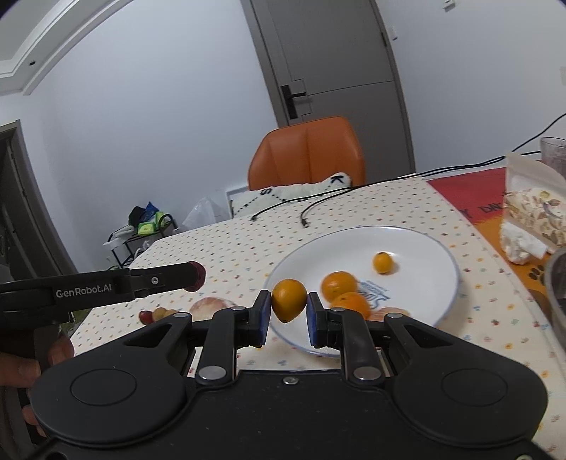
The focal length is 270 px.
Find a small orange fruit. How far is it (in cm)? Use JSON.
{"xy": [352, 300], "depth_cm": 22.6}
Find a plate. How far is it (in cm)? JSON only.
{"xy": [421, 285], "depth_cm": 25.1}
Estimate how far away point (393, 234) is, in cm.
31.2
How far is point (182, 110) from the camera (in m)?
1.585
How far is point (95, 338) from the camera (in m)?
0.324
